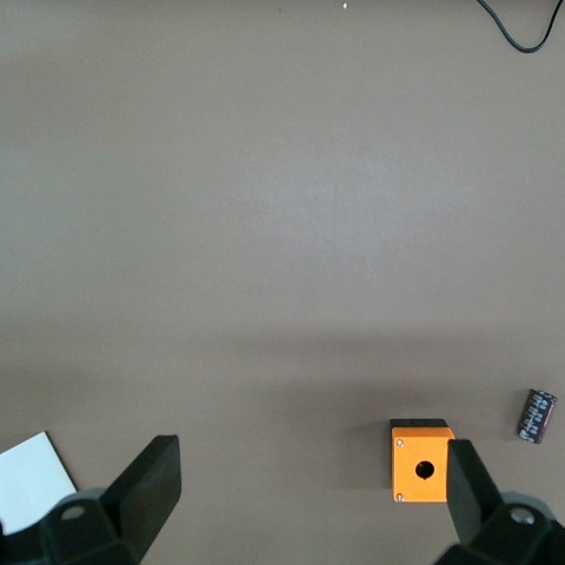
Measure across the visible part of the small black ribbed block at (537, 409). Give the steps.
Physical size: about 6.3 cm
Edges: (526, 440), (544, 392)
Size in pixels = sqrt((544 - 526)^2 + (440 - 392)^2) = 51 px
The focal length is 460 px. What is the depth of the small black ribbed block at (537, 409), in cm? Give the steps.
Distance = focal length * physical size / size in pixels = 460 * 6.3 / 51 = 56.8 cm
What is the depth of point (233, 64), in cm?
56.0
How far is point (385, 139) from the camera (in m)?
0.565
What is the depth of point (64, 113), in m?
0.567
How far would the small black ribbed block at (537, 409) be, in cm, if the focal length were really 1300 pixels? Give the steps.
Distance = focal length * physical size / size in pixels = 1300 * 6.3 / 51 = 160.6 cm
